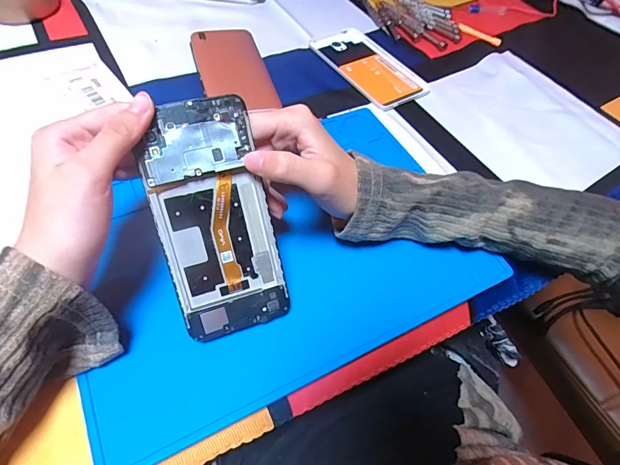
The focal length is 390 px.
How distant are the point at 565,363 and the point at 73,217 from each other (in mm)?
693

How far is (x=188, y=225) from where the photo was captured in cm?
25.1

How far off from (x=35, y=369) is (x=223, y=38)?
405 millimetres

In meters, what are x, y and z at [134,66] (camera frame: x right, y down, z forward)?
(-0.200, -0.190, 0.449)

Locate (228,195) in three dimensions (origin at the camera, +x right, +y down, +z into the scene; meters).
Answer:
(-0.052, -0.024, 0.252)

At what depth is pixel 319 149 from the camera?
0.840 ft

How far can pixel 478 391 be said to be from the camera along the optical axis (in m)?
0.365

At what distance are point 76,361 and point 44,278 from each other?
7.9 centimetres

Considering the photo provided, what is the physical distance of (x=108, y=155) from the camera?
20.6 cm

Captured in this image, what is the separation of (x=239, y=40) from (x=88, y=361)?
39.0cm

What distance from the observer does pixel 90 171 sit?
199 millimetres

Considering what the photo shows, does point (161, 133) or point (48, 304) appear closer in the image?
point (48, 304)

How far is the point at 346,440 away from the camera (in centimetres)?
29.3

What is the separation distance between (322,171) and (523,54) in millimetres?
445

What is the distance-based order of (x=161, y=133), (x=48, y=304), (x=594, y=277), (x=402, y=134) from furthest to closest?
1. (x=402, y=134)
2. (x=594, y=277)
3. (x=161, y=133)
4. (x=48, y=304)

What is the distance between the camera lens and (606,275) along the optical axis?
0.312 meters

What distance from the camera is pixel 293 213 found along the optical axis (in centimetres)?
33.7

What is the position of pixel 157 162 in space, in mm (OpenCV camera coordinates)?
(-91, -42, 234)

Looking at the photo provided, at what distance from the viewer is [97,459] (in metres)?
0.227

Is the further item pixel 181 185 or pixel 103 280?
pixel 103 280

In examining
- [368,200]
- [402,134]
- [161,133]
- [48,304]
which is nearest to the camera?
[48,304]

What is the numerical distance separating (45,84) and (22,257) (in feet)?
0.970

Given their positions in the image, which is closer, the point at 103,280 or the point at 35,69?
the point at 103,280
